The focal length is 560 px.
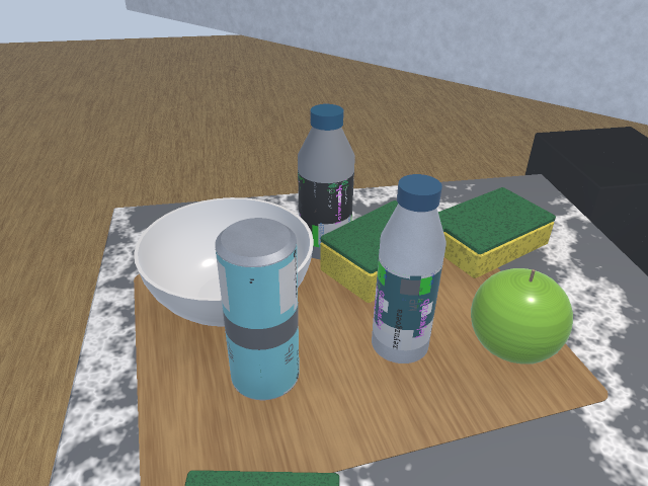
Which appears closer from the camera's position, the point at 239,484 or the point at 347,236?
the point at 239,484

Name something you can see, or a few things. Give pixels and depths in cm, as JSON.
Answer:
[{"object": "can", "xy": [259, 306], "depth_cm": 36.3}, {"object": "bottle", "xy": [325, 174], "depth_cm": 51.1}, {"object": "sponge", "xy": [493, 231], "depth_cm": 54.9}]

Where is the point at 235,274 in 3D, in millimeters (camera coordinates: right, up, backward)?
(-56, -20, -351)

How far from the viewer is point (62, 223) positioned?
2.324 m

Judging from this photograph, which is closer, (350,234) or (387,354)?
(387,354)

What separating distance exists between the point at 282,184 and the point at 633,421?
7.472ft

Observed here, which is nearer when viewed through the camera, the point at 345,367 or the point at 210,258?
the point at 345,367

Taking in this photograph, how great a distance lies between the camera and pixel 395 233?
1.298 feet

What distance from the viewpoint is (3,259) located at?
2116 mm

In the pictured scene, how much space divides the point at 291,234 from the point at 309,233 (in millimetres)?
129

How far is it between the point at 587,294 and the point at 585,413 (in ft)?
0.485

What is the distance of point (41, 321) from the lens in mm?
1845

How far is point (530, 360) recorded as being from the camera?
1.406 ft

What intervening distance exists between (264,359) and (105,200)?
229.3 cm

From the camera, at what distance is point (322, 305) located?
51.1cm

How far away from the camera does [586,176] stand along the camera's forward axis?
1.805 meters

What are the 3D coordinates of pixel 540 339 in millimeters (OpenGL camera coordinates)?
(160, -72, -414)

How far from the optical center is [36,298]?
1939 mm
